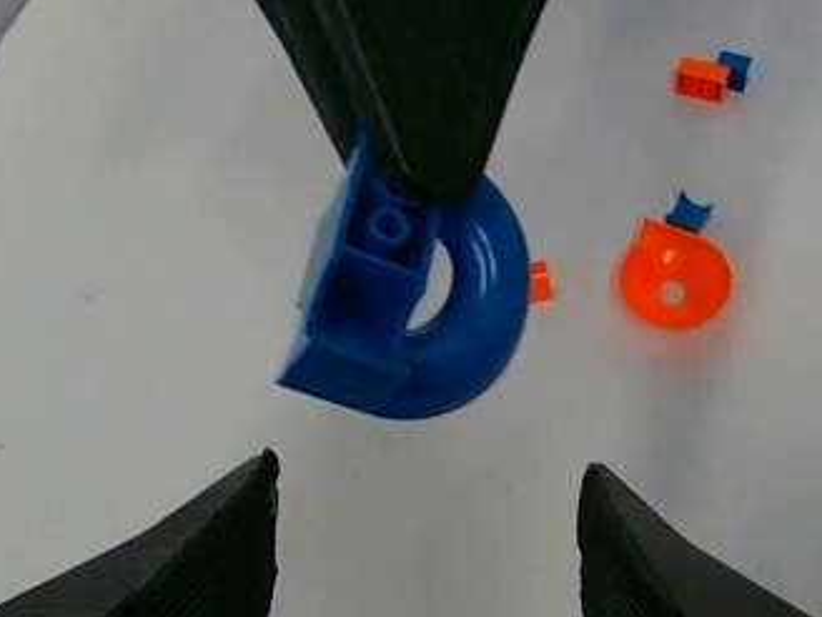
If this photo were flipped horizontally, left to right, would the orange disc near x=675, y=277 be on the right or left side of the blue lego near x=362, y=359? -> Left
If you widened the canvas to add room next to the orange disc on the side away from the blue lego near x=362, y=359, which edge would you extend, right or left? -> Right
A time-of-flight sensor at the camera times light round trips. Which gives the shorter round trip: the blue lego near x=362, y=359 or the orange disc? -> The blue lego
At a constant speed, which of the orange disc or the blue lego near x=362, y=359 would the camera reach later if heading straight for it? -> The orange disc
